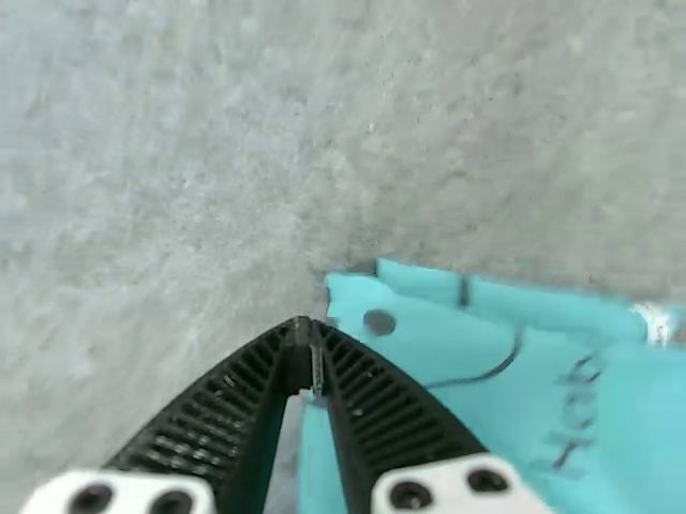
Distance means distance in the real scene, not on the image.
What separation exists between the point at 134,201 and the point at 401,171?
9.6 centimetres

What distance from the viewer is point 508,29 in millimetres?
191

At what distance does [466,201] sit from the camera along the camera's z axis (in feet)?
0.626

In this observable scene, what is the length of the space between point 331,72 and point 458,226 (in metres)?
0.075

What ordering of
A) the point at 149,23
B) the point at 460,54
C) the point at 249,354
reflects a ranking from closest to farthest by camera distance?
1. the point at 249,354
2. the point at 149,23
3. the point at 460,54

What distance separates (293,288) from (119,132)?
0.080 meters

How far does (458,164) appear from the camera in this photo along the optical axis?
189 mm

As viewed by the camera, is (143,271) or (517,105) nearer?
(143,271)

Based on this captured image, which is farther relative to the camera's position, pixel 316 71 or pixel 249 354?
pixel 316 71

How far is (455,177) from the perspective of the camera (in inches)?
7.45

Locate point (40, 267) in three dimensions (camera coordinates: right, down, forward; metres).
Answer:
(-0.096, 0.005, 0.162)

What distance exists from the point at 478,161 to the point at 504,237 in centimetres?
3.2

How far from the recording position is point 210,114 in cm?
17.0

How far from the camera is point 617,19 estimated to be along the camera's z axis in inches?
7.87

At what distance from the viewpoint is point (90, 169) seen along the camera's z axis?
16.3cm

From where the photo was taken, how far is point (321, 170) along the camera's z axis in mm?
179

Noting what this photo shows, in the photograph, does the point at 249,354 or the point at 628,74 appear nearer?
the point at 249,354

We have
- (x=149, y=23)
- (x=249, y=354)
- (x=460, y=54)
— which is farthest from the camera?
(x=460, y=54)

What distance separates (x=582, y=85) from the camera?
198 mm

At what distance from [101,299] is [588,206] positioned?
191 mm

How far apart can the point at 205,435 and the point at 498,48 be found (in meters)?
0.176

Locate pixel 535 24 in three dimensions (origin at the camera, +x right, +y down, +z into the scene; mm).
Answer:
(80, -90, 193)

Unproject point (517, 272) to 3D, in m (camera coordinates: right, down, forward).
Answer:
(0.075, 0.008, 0.197)
